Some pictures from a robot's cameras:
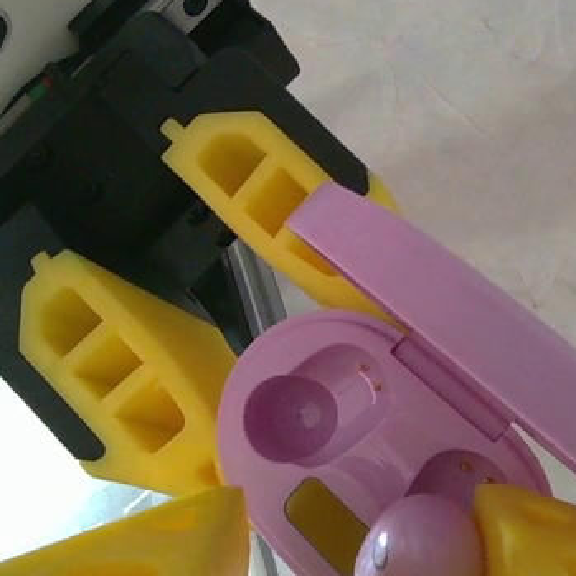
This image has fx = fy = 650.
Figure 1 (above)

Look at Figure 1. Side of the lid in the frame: right.
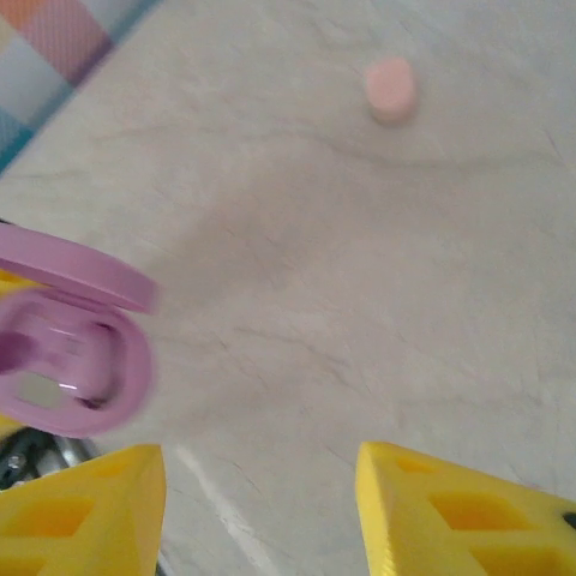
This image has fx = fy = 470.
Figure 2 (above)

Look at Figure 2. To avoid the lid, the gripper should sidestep right.
